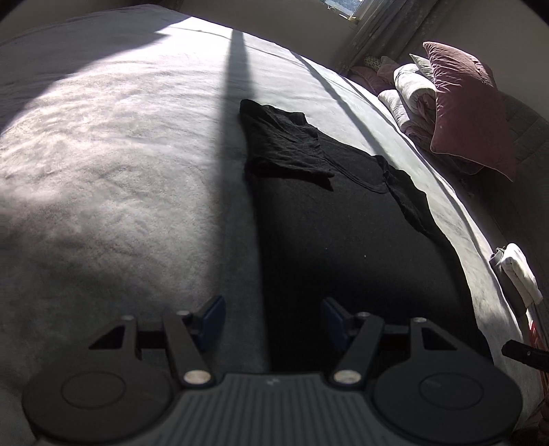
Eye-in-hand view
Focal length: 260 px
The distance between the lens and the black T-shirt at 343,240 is 24.9 cm.
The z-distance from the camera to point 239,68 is 49.7 cm.
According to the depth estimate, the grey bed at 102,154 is 18.3 cm from the camera.
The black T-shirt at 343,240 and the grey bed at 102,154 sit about 24.3 cm from each other.
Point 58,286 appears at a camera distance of 11.1 cm.
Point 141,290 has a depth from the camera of 13.9 cm.
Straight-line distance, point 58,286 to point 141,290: 5.6 cm.
